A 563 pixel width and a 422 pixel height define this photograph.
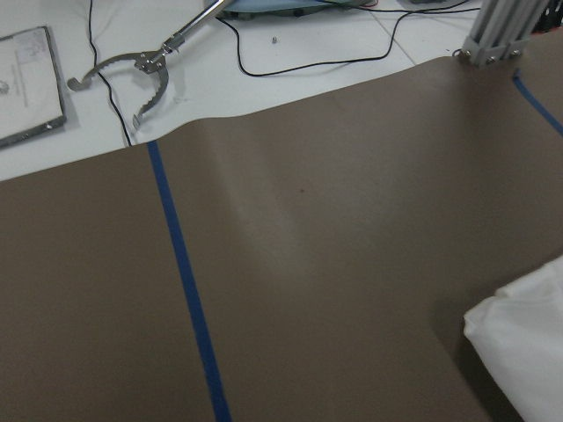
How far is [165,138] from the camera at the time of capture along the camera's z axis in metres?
0.418

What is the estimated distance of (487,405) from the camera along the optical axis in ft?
0.928

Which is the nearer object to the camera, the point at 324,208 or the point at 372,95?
the point at 324,208

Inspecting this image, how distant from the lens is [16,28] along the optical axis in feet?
2.289

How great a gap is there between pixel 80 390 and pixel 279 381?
0.466 ft

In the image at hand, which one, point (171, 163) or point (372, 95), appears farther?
point (372, 95)

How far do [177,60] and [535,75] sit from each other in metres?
0.498

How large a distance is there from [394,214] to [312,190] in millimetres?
77

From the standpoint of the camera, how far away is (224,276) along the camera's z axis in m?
0.337

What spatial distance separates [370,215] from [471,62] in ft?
0.801

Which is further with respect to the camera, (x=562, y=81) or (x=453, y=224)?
(x=562, y=81)

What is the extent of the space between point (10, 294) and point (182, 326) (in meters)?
0.146

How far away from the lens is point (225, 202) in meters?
0.376

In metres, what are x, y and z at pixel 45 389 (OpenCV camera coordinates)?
(-0.170, 0.126, 0.292)

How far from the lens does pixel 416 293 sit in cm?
32.7

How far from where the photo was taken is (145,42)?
674 millimetres

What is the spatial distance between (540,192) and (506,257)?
0.273ft

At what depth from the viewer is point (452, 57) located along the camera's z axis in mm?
477

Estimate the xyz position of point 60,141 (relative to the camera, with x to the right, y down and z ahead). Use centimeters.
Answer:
(-30.3, -9.8, 55.9)

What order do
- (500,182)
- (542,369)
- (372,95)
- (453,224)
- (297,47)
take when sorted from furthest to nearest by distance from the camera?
(297,47)
(372,95)
(500,182)
(453,224)
(542,369)

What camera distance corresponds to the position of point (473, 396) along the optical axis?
0.286 meters

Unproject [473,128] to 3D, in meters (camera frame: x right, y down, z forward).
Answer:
(0.198, -0.087, 0.422)

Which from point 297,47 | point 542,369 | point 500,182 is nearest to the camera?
point 542,369
